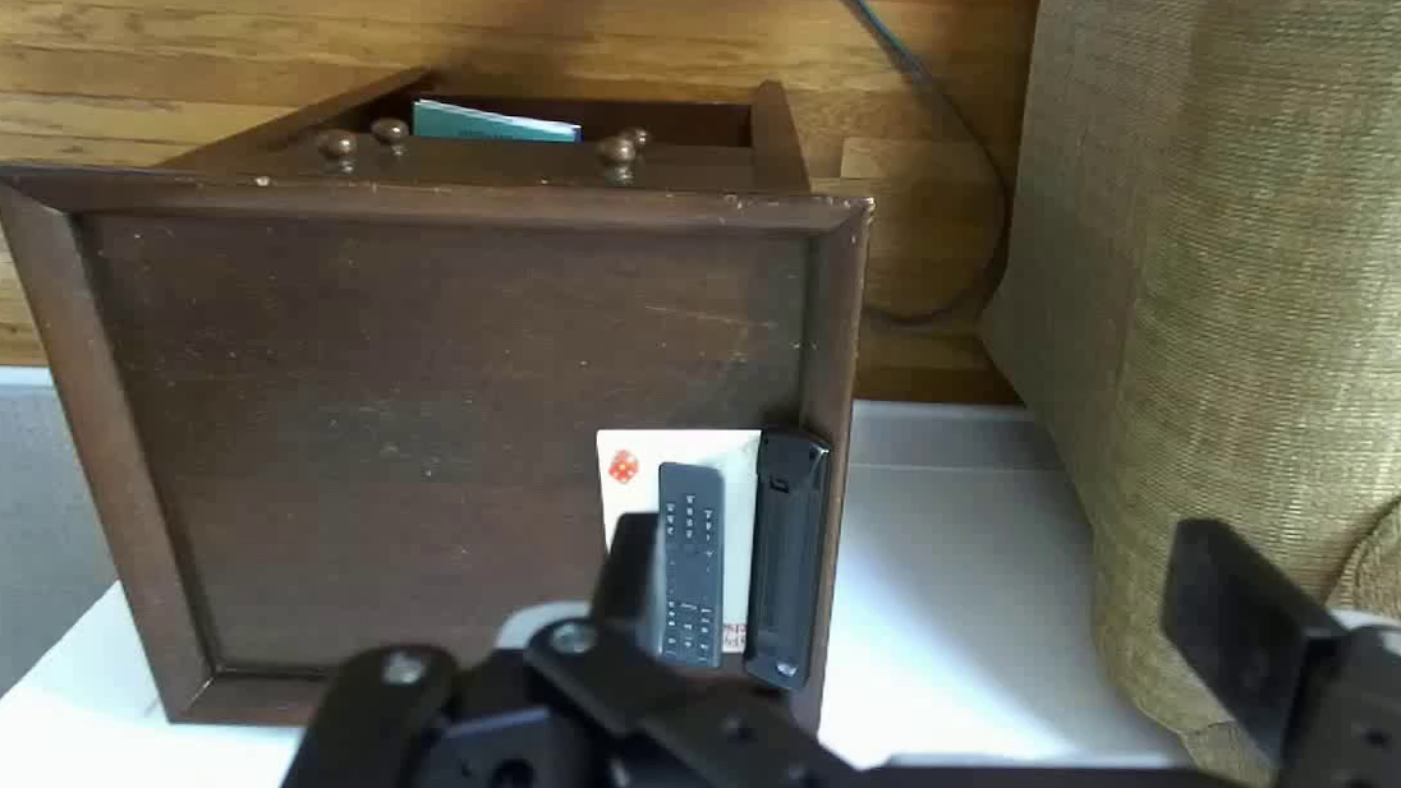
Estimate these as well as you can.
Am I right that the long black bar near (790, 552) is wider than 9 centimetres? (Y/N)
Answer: N
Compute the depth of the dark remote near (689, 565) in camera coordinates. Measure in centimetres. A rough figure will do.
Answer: Approximately 65 centimetres
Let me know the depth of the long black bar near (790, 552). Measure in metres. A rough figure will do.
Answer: Approximately 0.63 metres
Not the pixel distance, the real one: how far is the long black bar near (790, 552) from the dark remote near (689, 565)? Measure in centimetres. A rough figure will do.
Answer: Approximately 7 centimetres
